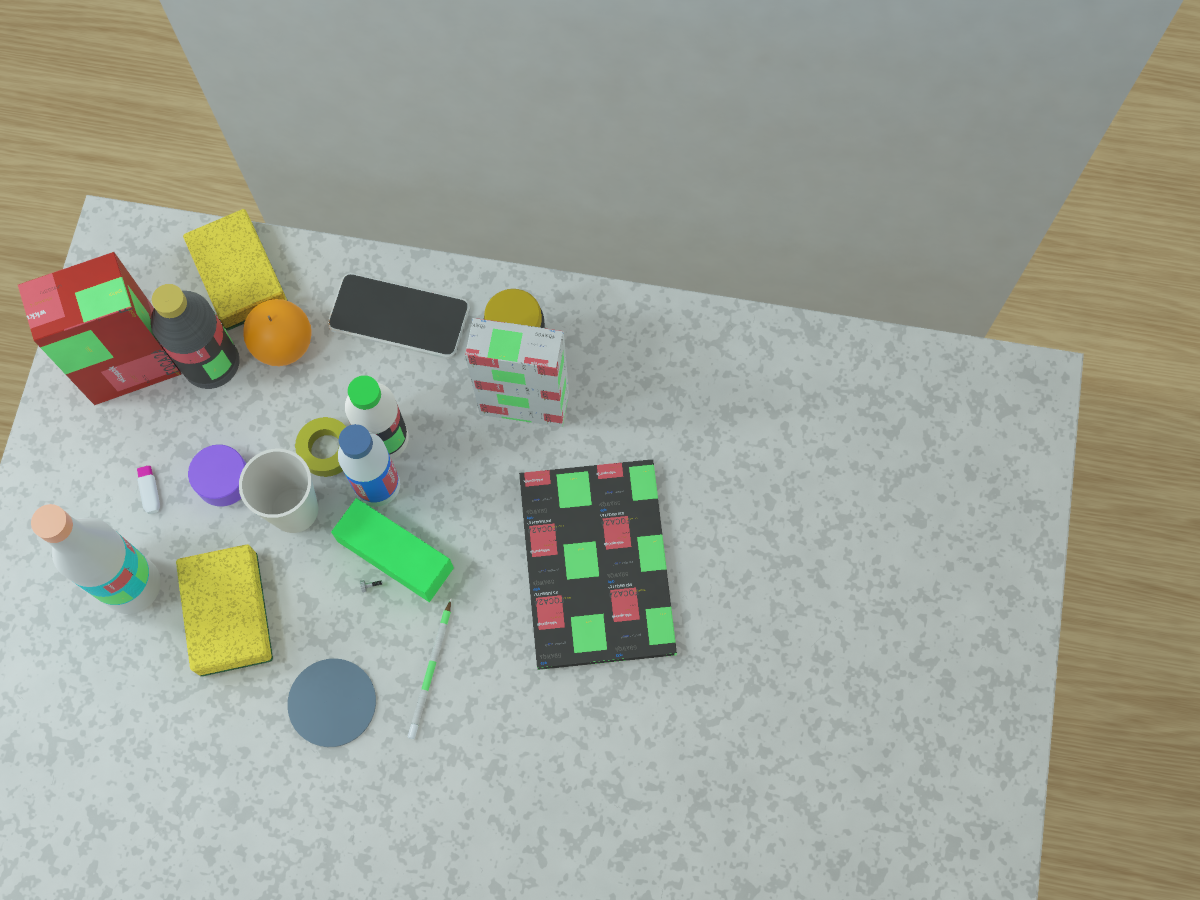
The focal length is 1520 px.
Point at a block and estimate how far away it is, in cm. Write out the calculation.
Position in the image: (392, 550)
Edges: (342, 516), (442, 582)
Span in pixels = √((442 - 342)² + (582 - 516)²) = 120 px
Real span ≈ 12.0 cm
Distance = focal length · real span / span in pixels = 1520 · 12.0 / 120 = 152.0 cm
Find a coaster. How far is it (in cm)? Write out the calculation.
Position in the image: (331, 702)
Edges: (288, 702), (375, 702)
Span in pixels = 375 - 288 = 87 px
Real span ≈ 8.5 cm
Distance = focal length · real span / span in pixels = 1520 · 8.5 / 87 = 148.5 cm
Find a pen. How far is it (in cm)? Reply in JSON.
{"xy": [430, 671], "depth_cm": 147.6}
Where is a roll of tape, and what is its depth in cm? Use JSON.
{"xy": [308, 440], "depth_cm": 154.1}
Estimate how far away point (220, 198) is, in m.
2.497
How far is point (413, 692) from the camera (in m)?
1.477
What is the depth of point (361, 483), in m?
1.463
